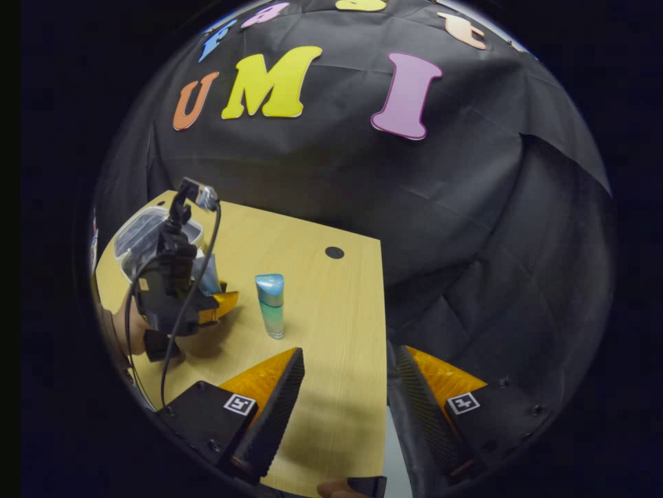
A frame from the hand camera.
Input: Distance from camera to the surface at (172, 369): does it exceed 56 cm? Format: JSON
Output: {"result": false}
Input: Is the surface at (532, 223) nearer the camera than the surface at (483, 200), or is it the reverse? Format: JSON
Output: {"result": "surface at (532, 223)"}
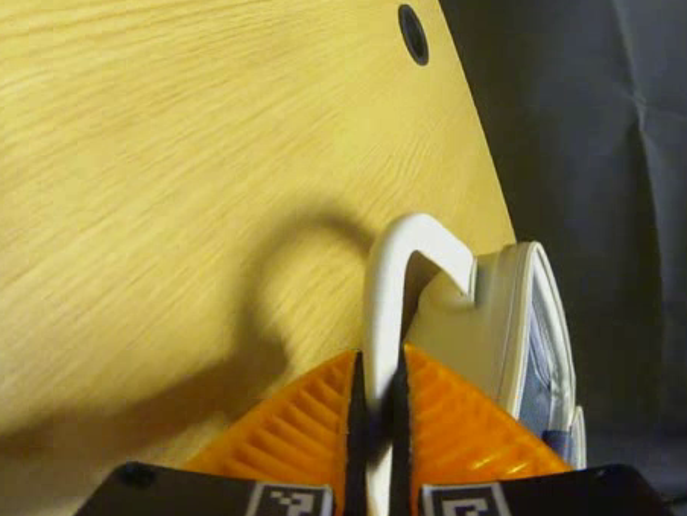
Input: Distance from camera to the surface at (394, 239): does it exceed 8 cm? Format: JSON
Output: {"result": true}
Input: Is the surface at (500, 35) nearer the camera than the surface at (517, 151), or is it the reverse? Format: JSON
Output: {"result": "surface at (500, 35)"}
